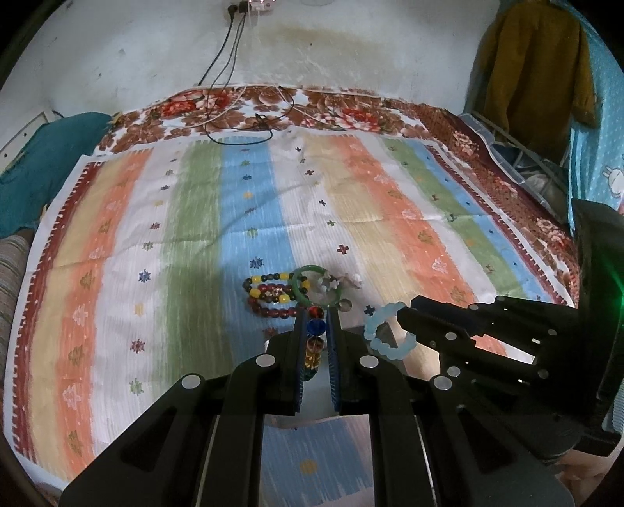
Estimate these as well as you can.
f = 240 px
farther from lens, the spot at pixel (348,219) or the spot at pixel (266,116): The spot at pixel (266,116).
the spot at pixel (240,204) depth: 43.2 cm.
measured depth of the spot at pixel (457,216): 53.7 cm.
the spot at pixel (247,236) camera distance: 38.6 cm.
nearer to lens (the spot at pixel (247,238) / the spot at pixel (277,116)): The spot at pixel (247,238).
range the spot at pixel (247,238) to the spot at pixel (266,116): 54.0 cm.
